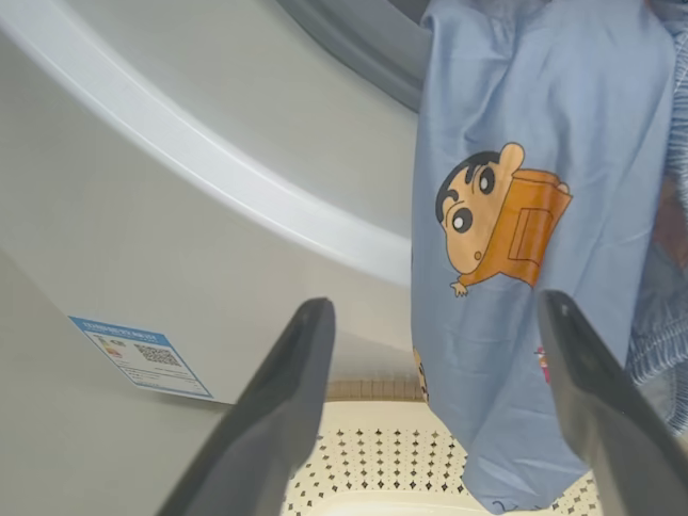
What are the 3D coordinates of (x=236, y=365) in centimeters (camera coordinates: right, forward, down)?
(-7.0, 36.3, 7.1)

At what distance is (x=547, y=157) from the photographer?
0.155 metres

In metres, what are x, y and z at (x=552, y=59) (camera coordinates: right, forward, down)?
(0.063, 0.149, -0.061)

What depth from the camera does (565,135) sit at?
0.494 ft

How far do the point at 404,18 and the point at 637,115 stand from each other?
8.4 cm

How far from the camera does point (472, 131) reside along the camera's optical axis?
0.525 feet

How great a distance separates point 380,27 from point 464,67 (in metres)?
0.043

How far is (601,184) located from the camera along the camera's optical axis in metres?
0.150

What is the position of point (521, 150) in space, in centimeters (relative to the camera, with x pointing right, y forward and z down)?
(5.5, 15.6, -3.4)

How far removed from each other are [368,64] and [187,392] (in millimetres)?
320

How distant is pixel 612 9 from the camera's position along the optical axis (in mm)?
147

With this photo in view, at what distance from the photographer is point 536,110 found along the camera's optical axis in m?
0.153

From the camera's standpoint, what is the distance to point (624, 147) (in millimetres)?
147

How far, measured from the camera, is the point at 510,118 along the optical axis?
0.508 ft

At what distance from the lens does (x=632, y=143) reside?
146mm
